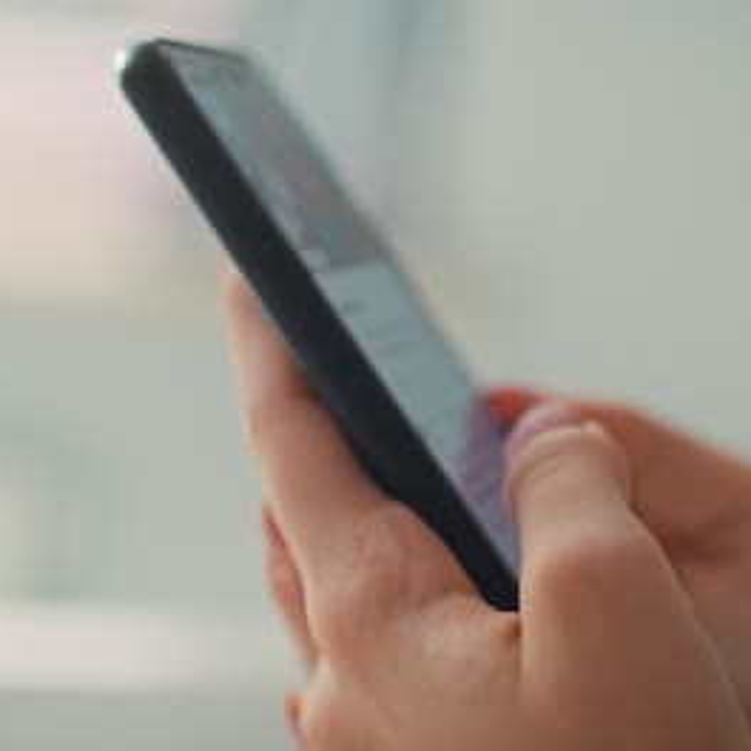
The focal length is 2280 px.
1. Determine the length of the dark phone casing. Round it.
About 14 cm.
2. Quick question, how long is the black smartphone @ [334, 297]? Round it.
About 14 cm.
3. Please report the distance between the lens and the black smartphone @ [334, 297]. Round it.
About 47 cm.
